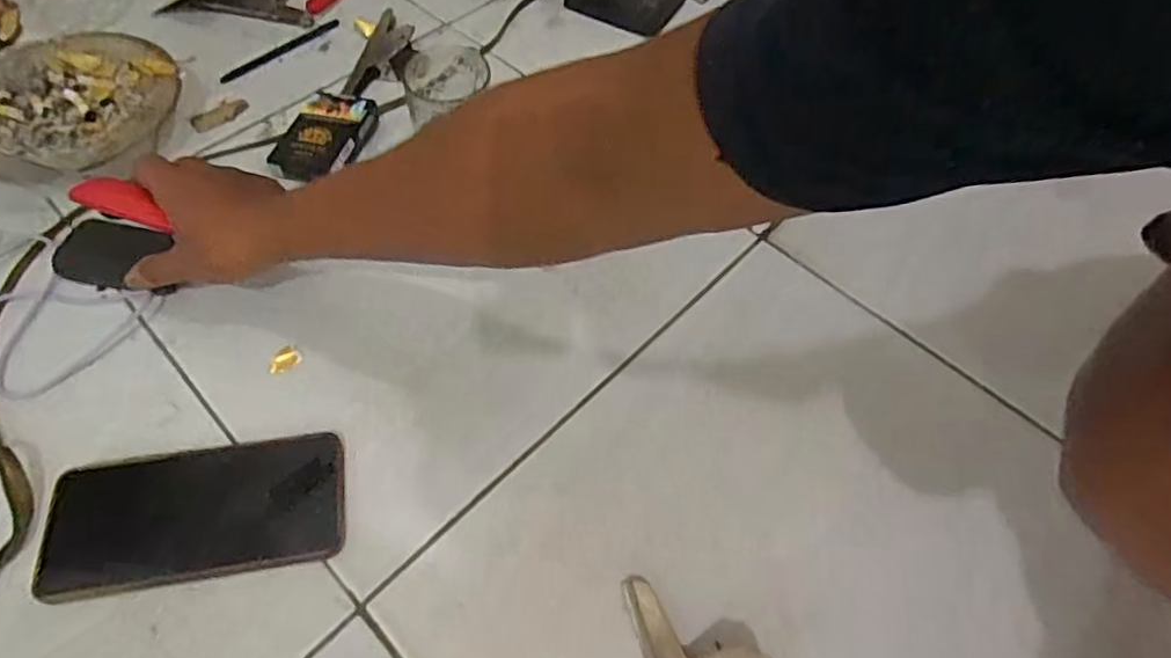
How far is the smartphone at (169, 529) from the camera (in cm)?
42.3
